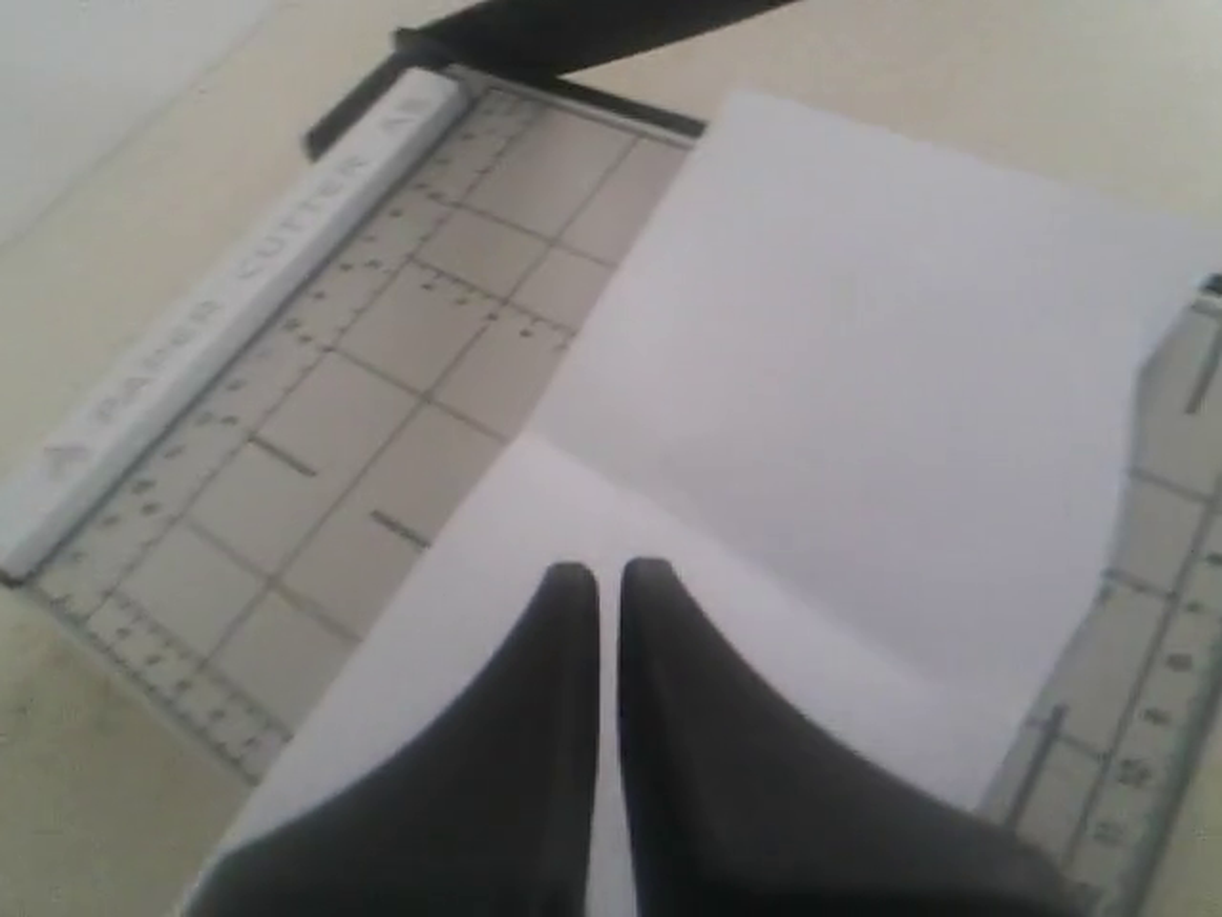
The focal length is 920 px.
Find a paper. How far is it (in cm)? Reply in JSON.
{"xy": [842, 392], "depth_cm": 18.2}
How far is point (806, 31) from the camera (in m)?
0.30
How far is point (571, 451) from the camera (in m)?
0.19
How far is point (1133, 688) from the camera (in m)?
0.14
